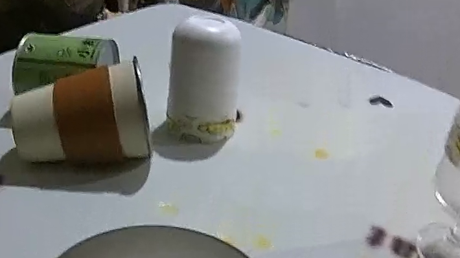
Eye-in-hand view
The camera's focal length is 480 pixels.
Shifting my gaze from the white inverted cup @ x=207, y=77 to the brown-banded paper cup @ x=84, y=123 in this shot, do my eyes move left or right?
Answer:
left
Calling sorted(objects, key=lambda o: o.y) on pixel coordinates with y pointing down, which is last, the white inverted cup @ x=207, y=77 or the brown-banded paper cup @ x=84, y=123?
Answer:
the brown-banded paper cup
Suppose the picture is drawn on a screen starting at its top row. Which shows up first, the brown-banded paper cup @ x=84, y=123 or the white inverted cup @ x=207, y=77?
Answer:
the white inverted cup
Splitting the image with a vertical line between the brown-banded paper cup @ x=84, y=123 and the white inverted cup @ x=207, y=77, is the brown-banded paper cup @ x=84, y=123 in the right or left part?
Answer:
left
